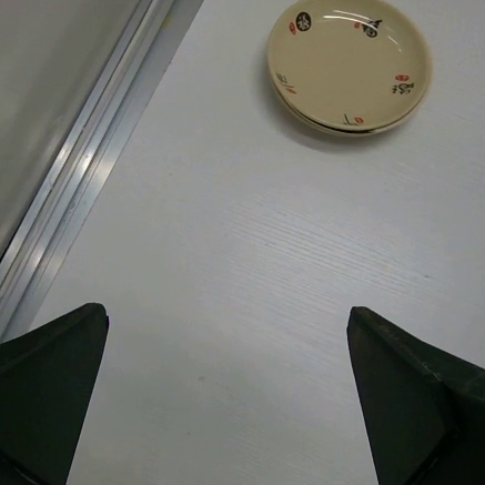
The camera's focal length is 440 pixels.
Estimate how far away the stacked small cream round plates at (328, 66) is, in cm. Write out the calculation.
True size ≈ 15.7 cm
Endpoints: (268, 66), (432, 66)
Apparent size = 432 − 268 = 164 px
Depth = focal length × true size ÷ apparent size = 440 × 15.7 ÷ 164 = 42.1 cm
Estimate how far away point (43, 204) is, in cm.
40.3
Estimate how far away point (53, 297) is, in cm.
37.8
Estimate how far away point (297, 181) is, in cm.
40.4
